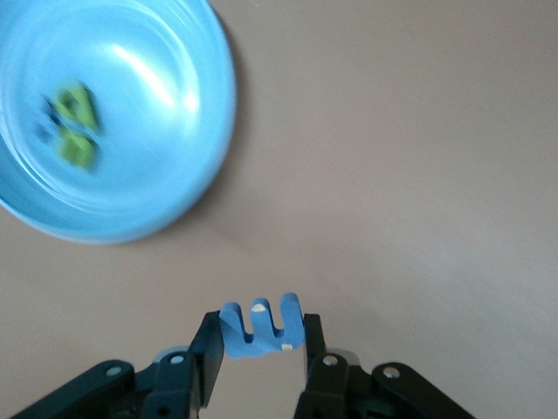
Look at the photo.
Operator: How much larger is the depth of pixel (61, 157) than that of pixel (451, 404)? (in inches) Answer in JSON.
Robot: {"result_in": 6.3}
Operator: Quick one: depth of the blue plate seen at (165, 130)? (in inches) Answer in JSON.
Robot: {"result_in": 9.8}
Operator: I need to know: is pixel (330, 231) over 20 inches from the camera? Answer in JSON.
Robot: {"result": false}
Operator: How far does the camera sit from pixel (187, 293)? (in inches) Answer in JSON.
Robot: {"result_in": 10.4}
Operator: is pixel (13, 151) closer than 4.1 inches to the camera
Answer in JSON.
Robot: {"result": false}
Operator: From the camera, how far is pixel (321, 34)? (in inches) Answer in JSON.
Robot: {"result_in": 9.4}
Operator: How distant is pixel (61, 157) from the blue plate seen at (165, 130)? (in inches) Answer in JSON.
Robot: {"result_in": 3.2}
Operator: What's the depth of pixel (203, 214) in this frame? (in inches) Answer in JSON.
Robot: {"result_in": 10.1}
